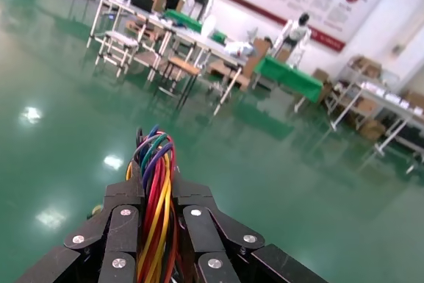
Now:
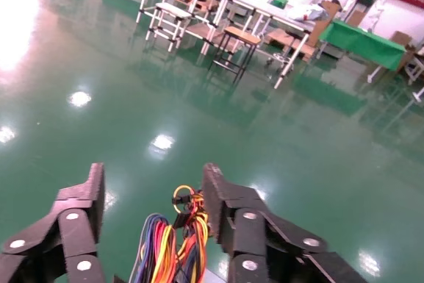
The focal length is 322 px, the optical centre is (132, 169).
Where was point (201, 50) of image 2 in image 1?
[148, 77]
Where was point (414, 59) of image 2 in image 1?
[331, 93]
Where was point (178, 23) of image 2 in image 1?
[126, 51]
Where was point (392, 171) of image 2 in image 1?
[312, 191]
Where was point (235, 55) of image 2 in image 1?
[179, 83]
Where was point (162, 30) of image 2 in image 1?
[111, 56]
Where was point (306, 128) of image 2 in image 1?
[241, 151]
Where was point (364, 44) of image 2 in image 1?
[290, 78]
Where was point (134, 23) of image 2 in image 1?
[84, 48]
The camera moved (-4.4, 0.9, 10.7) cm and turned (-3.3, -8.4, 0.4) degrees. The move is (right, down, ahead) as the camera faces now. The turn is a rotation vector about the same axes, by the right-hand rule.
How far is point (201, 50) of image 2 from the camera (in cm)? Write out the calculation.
In image 1: (148, 77)
Lens distortion: small
Corrected for the turn = (148, 77) rotated by (3.3, 8.4, -0.4) degrees = (196, 54)
Parallax in x = 196 - 201 = -5 px, too small to triangulate
Depth by eye ≈ 413.6 cm
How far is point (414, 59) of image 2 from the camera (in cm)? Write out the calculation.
In image 1: (331, 93)
Lens distortion: small
Corrected for the turn = (331, 93) rotated by (3.3, 8.4, -0.4) degrees = (407, 61)
Parallax in x = 407 - 414 = -7 px, too small to triangulate
Depth by eye ≈ 550.9 cm
